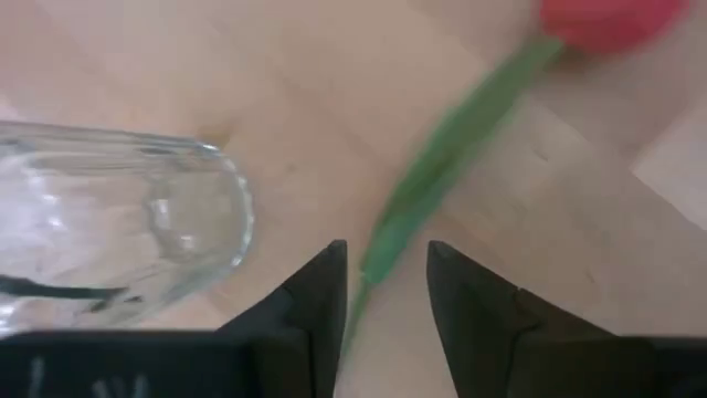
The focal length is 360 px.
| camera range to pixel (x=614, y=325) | 11.7 centimeters. |
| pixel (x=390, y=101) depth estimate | 12.7 centimeters. |
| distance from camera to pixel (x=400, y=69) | 12.5 centimeters. |
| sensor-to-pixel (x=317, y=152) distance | 13.6 centimeters. |
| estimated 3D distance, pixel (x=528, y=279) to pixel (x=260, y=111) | 11.7 centimeters. |
